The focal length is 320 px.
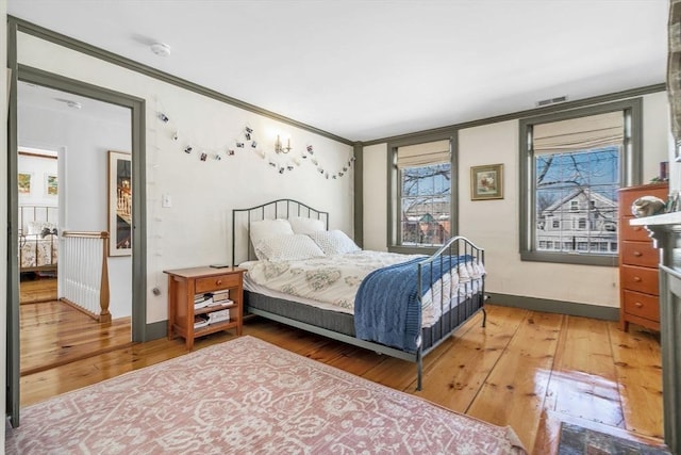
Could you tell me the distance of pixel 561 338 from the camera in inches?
112

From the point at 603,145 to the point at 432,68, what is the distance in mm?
2130

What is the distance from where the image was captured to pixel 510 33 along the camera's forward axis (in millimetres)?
2262

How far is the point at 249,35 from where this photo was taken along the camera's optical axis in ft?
7.54

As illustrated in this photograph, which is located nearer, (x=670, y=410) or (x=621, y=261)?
(x=670, y=410)

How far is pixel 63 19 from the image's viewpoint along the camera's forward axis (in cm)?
210

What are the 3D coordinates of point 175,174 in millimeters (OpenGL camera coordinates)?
(-1523, 490, -2945)

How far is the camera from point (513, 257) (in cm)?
387

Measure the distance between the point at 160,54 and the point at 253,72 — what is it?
727 mm

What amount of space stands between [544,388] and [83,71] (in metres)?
3.89

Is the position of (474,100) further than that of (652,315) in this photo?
Yes

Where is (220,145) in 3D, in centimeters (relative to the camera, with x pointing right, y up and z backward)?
(-124, 85, -331)

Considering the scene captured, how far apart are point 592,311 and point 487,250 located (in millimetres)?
1200

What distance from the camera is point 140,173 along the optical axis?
2717 millimetres

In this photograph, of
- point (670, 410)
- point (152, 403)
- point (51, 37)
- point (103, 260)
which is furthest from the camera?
point (103, 260)

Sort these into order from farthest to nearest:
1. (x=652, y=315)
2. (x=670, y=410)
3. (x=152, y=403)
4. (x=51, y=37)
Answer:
(x=652, y=315), (x=51, y=37), (x=152, y=403), (x=670, y=410)

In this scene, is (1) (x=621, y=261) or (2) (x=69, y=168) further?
(2) (x=69, y=168)

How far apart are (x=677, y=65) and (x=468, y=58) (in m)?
1.65

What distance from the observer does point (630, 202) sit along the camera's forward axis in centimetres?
284

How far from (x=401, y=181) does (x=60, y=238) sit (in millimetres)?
4707

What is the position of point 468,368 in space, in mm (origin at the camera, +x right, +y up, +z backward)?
(913, -1000, -2277)

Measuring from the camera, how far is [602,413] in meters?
1.72

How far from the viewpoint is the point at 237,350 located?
8.45ft
